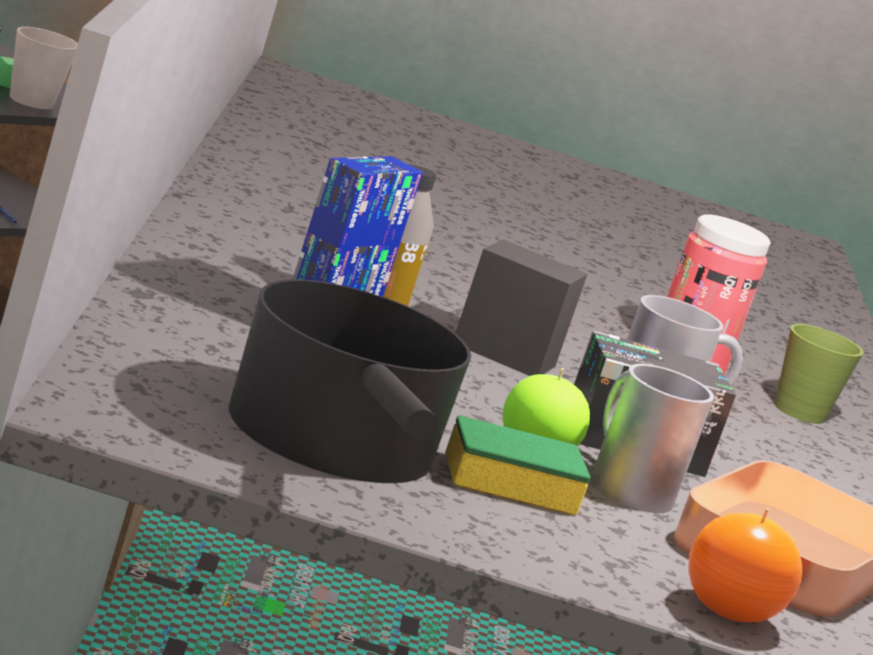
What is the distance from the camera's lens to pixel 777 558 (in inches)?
69.24

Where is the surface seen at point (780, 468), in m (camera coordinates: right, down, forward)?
(0.289, 0.119, 2.044)

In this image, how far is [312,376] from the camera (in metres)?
1.799

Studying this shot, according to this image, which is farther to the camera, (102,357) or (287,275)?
(287,275)

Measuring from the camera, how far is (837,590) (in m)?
1.854

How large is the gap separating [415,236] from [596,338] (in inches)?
7.45

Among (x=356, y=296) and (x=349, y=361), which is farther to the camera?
(x=356, y=296)

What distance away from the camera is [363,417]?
1.804 m

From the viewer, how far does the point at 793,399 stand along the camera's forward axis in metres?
2.323

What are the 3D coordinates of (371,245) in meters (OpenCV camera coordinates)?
(-0.056, -0.071, 2.085)

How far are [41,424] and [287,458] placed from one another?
0.193 metres

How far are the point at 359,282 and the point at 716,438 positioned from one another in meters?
0.333

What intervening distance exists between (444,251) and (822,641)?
805 millimetres

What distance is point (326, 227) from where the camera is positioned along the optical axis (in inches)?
80.85

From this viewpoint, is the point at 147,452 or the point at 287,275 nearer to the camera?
the point at 147,452

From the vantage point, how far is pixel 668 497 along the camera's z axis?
1960mm

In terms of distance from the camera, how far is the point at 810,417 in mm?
2325
